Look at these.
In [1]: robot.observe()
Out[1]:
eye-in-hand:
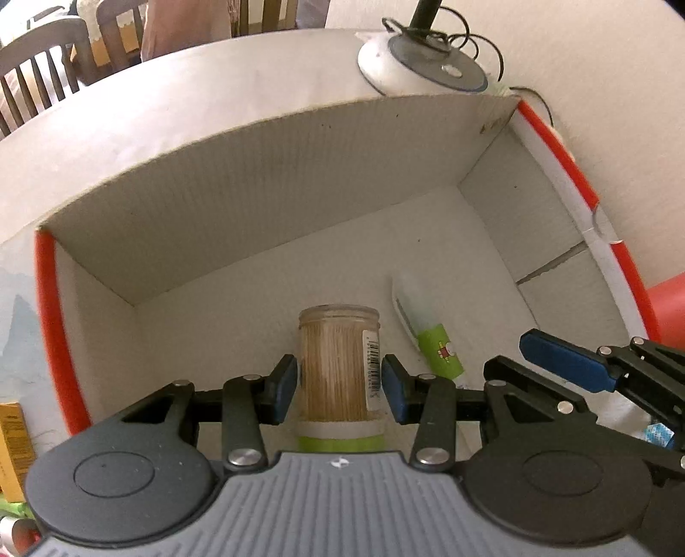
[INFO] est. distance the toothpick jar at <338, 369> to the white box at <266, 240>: 3.9 in.
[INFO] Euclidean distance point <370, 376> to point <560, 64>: 19.9 in.
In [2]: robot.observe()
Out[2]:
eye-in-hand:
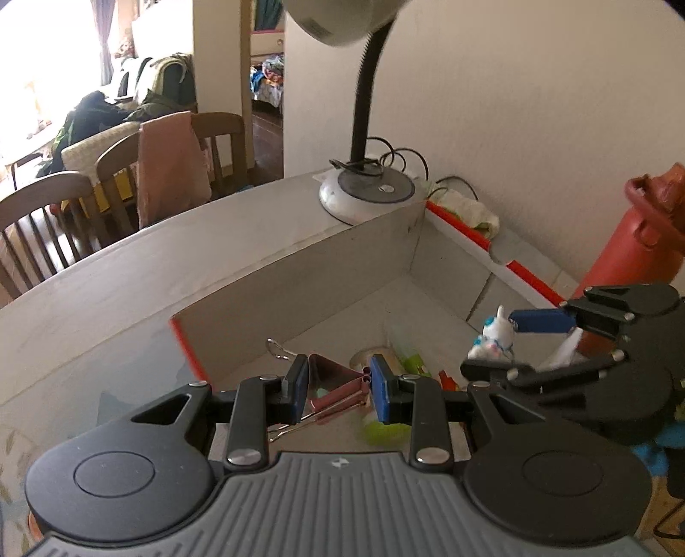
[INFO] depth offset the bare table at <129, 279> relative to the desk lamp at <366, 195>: -4.1 in.
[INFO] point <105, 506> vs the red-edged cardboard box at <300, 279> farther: The red-edged cardboard box at <300, 279>.
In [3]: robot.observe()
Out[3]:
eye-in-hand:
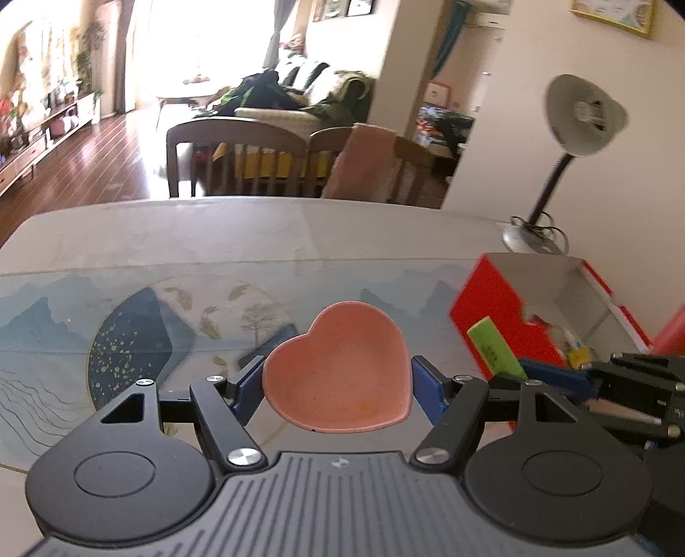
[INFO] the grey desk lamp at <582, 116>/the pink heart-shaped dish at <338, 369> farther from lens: The grey desk lamp.
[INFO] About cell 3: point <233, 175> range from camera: 69.8 in.
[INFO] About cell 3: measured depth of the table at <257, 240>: 18.2 in.
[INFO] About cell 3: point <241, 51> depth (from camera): 131.0 in.
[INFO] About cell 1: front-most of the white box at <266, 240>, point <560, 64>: The white box at <266, 240>.
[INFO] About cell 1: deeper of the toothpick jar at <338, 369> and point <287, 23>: Point <287, 23>.
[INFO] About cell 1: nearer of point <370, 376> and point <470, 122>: Point <370, 376>.
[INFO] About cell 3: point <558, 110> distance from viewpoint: 15.3 in.
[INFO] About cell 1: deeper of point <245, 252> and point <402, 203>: Point <402, 203>.
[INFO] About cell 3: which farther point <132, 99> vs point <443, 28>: Point <132, 99>.
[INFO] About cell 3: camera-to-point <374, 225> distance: 22.1 in.
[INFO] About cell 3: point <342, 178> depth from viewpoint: 39.5 in.
